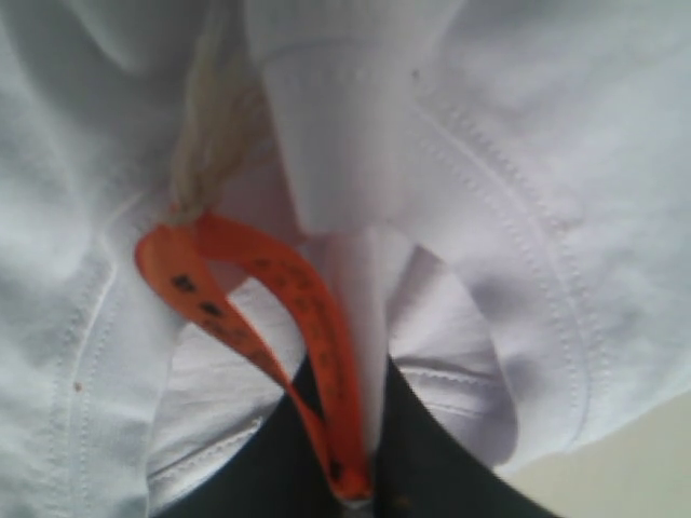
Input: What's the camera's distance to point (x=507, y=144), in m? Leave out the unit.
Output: 0.109
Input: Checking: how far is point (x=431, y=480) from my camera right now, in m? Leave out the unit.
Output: 0.069
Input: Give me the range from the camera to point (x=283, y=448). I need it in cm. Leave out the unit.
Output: 7.7
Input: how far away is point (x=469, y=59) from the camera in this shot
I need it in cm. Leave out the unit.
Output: 10.1
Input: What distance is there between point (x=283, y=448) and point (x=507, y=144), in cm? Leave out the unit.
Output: 7.2
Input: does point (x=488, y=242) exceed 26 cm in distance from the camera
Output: Nope.
